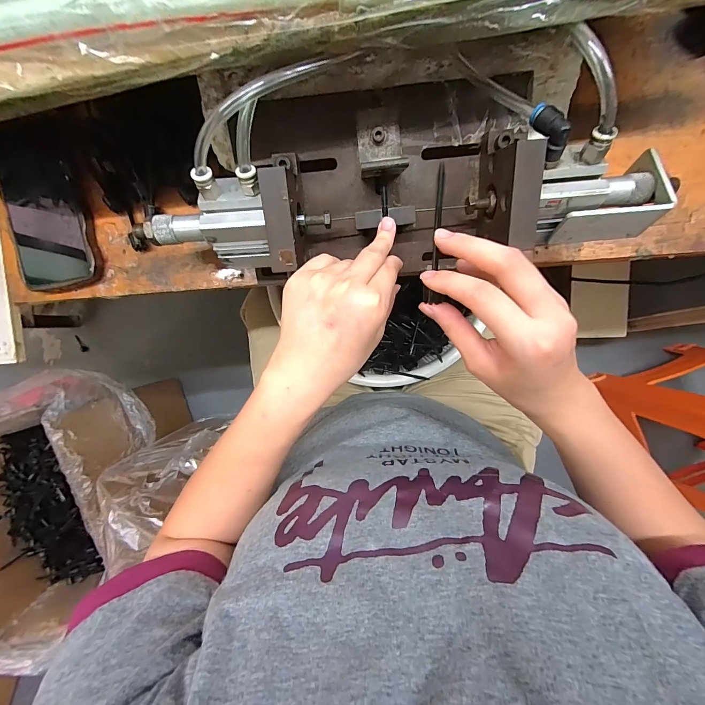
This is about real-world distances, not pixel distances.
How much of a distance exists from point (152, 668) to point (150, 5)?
0.343 meters

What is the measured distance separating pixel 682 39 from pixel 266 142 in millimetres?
404

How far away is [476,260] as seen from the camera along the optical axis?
193 mm

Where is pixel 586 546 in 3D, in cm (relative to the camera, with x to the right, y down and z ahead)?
(12.5, 10.4, 17.5)

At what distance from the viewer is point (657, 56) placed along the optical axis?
310mm

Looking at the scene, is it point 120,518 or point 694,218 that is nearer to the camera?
point 694,218

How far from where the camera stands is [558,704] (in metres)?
0.124

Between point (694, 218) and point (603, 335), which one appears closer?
point (694, 218)

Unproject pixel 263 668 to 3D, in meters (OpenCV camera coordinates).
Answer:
(-0.038, 0.137, 0.142)

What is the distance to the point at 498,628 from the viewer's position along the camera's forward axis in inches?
5.76

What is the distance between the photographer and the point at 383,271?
0.767ft

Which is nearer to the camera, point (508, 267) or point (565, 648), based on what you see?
point (565, 648)

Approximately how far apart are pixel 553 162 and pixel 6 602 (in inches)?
49.77

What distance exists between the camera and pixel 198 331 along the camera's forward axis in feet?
3.436

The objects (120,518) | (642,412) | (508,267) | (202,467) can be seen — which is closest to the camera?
(508,267)

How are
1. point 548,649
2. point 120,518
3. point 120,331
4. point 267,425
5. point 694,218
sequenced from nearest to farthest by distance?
point 548,649
point 267,425
point 694,218
point 120,518
point 120,331

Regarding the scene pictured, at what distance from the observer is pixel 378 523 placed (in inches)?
7.68

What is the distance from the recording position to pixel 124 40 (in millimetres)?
189

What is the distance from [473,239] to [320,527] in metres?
0.195

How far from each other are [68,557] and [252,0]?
1.135 meters

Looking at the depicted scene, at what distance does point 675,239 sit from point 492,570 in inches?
14.60

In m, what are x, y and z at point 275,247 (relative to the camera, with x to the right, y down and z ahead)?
(-0.057, -0.078, 0.243)

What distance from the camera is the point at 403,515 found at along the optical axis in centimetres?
19.5
